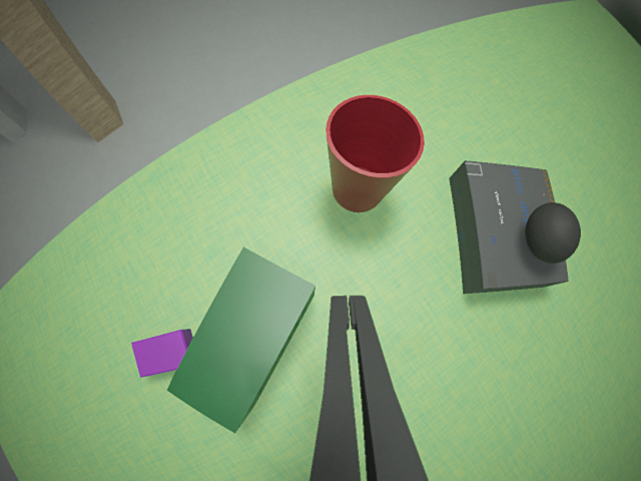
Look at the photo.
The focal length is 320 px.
[INFO] point-to-point distance the box at pixel (500, 226)–the ball at pixel (553, 232): 58 mm
[INFO] Euclidean distance the block at pixel (241, 340) to the point at (152, 289): 145 mm
[INFO] camera distance difference the box at pixel (500, 226) vs the ball at pixel (553, 232): 51 mm
